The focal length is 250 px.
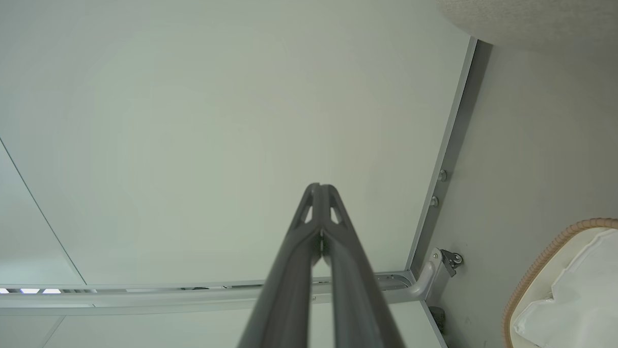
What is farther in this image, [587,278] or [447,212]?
[447,212]

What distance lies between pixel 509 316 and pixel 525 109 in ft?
1.322

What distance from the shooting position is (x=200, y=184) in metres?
0.683

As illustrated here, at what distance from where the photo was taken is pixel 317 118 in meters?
0.625

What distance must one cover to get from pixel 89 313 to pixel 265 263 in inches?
21.69

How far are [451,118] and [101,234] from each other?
104.2 cm

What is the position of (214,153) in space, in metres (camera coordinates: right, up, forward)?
(-0.241, 0.053, 0.643)

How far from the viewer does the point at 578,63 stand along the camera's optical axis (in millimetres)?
390

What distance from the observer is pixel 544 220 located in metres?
0.468

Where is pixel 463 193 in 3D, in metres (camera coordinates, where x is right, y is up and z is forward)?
(0.445, -0.058, 0.710)

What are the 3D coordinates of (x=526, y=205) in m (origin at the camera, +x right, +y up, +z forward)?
(0.456, -0.066, 0.507)

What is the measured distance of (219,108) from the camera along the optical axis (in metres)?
0.592

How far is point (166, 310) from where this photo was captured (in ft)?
2.535

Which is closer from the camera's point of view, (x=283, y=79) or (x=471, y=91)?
(x=283, y=79)

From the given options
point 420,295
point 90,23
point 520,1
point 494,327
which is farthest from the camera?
point 420,295

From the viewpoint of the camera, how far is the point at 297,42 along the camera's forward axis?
1.770ft

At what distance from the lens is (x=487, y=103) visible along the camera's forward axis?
0.609m

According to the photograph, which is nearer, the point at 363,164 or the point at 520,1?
the point at 520,1

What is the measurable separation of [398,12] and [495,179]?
0.448m

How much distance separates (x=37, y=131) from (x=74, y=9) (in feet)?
1.007

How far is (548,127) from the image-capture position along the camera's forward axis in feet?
1.486

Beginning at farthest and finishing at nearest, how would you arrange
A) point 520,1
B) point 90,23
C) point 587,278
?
1. point 90,23
2. point 587,278
3. point 520,1

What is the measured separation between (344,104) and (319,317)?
61.6 cm
